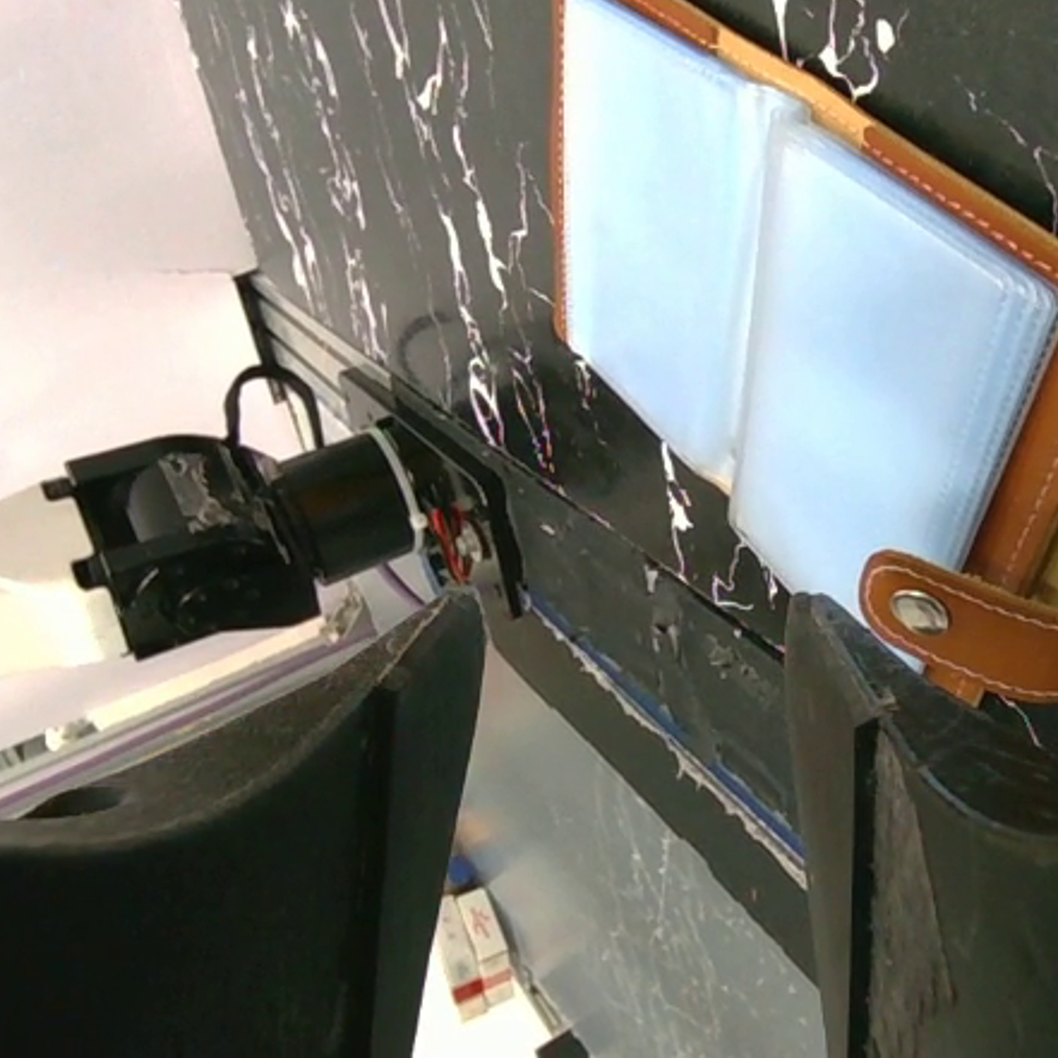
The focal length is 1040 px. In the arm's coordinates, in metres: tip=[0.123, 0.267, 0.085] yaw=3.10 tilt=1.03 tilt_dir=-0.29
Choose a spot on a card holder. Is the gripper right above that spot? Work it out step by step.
Card holder: pixel (860, 339)
Spot straight below the gripper: (923, 486)
Offset right in the image ≈ -0.019 m
Offset up in the image ≈ 0.018 m
Image right, in the arm's axes = (cos(yaw), sin(yaw)) = (cos(3.10), sin(3.10)) = (-0.999, 0.042)
Image up, in the arm's axes = (-sin(yaw), cos(yaw)) = (-0.042, -0.999)
Move = offset right · image right + offset up · image up = -0.019 · (-0.999, 0.042) + 0.018 · (-0.042, -0.999) = (0.018, -0.019) m
New position = tip + move = (0.123, 0.267) + (0.018, -0.019) = (0.141, 0.248) m
Distance to move = √(0.018² + (-0.019)²) = 0.026 m
Lined up (within 0.02 m)? 0.026 ≥ 0.02, so no
